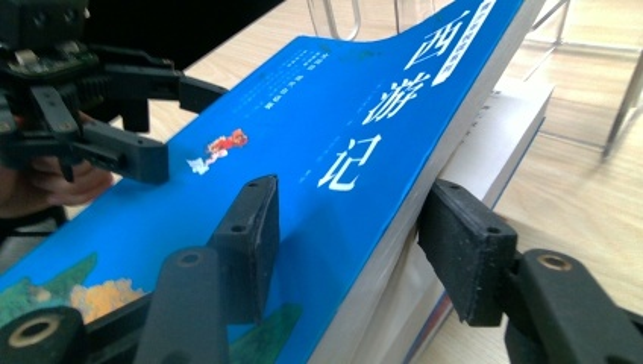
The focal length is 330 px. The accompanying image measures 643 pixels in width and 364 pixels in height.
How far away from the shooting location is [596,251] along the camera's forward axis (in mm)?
183

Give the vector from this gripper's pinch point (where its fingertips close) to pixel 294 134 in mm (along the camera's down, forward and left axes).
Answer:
(-30, 48, 21)

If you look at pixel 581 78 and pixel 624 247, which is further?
pixel 581 78

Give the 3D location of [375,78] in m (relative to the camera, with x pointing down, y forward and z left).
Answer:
(-0.052, 0.165, -0.027)

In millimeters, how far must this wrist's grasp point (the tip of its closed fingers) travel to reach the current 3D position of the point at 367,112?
44

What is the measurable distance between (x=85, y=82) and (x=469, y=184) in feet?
0.736

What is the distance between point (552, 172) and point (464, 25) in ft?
0.465

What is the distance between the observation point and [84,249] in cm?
14.5

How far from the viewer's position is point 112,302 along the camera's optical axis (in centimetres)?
10.8

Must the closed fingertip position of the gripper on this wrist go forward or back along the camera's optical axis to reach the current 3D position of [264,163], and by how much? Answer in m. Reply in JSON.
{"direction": "forward", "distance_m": 0.038}

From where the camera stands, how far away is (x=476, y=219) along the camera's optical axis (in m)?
0.073

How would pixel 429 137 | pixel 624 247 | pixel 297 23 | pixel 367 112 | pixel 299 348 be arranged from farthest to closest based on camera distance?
pixel 297 23 > pixel 624 247 > pixel 367 112 > pixel 429 137 > pixel 299 348

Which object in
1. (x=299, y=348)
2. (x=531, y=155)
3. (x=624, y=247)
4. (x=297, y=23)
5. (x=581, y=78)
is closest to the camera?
(x=299, y=348)

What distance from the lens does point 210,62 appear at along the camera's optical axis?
513 mm

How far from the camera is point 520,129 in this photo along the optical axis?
13.5 cm

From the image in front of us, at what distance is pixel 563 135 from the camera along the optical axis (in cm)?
23.7

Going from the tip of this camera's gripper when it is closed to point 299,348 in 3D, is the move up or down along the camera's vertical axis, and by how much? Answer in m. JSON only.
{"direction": "down", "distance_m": 0.029}

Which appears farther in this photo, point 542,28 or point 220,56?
point 220,56

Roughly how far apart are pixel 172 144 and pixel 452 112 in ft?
0.518

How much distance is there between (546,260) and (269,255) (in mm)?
60

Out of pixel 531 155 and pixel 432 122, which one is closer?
pixel 432 122

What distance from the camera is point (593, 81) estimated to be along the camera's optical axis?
10.26 inches

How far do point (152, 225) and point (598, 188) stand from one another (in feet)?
0.836

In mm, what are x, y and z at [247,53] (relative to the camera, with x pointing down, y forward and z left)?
(-191, 491, 109)

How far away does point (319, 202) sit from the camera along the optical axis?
0.100 m

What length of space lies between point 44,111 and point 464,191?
19.3cm

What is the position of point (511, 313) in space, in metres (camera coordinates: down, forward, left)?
(0.027, 0.066, -0.039)
